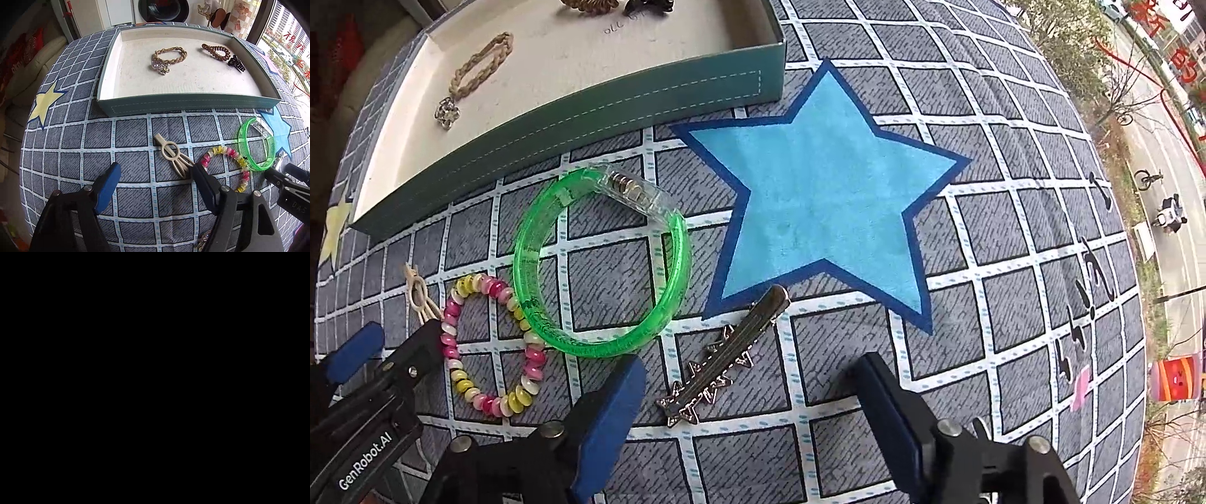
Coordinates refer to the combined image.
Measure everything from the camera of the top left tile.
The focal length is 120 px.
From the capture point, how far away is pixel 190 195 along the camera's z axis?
0.357 feet

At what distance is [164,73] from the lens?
159 millimetres

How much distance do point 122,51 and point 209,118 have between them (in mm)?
202

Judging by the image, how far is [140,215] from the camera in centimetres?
10.1

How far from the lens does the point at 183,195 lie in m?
0.109

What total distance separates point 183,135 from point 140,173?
0.062 m

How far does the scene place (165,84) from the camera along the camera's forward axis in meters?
0.154

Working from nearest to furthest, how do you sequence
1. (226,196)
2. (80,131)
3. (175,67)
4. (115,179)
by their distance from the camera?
(226,196)
(115,179)
(80,131)
(175,67)

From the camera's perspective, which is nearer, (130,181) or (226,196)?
(226,196)

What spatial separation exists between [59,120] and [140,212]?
6.82 inches

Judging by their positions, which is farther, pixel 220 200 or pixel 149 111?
pixel 149 111

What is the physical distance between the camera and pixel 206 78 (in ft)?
0.522

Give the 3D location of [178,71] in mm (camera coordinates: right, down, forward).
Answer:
(34, -93, 163)

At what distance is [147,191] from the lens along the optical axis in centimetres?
11.1

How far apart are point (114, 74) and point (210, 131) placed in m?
0.159

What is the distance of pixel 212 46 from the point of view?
182 millimetres

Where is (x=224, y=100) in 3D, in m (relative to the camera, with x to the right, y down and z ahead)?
(0.083, -0.038, 0.123)
